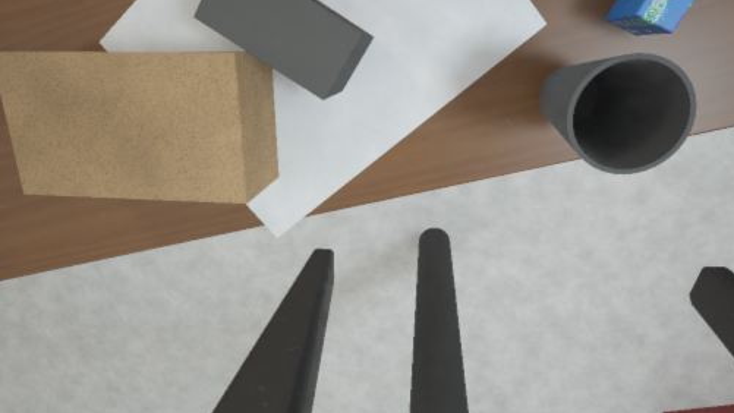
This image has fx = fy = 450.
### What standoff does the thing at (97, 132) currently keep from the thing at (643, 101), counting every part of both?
208 mm.

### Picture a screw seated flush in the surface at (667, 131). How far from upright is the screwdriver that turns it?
85°.

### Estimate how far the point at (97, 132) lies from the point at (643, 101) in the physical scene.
374 mm.

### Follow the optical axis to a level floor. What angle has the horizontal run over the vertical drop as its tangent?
21°.

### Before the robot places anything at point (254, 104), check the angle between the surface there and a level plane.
90°.

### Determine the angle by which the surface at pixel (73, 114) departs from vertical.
90°.

